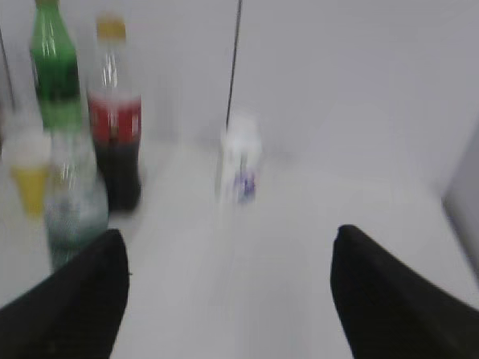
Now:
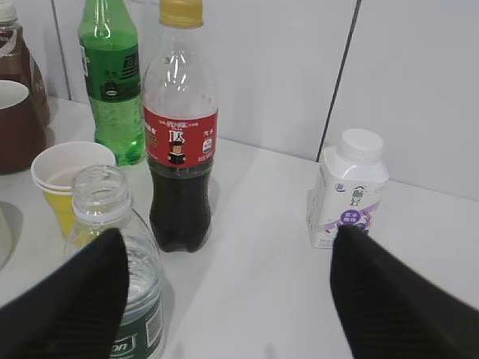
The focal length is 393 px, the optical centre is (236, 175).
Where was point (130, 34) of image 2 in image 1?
[71, 53]
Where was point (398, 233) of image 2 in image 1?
[279, 192]
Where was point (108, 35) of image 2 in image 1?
[53, 53]
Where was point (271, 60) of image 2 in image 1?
[182, 72]
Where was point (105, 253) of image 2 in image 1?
on the gripper
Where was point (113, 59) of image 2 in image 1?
[59, 71]
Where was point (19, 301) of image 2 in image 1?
on the gripper
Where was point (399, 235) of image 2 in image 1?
[280, 193]
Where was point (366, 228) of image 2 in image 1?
[253, 186]
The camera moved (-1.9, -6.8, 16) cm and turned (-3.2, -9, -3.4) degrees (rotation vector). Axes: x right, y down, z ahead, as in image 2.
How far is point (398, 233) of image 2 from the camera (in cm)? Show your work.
Same point in image 1: (279, 192)
Lens distortion: small
Corrected for the turn = (279, 192) rotated by (3.2, 9, 3.4) degrees = (343, 175)
Shift in y = 175 - 233 = -58 px
Pixels from centre = 175 - 175 = 0 px
Depth = (focal length × move down - pixels from centre × move ahead) / shift = (393 × (-6.8) - 0 × 16) / (-58) = (-2672.4 - 0) / (-58) = -2672.4 / (-58) = 46.1 cm
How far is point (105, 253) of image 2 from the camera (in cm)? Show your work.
Same point in image 1: it moves with the camera, so can't triangulate
Depth ≈ 10.1 cm
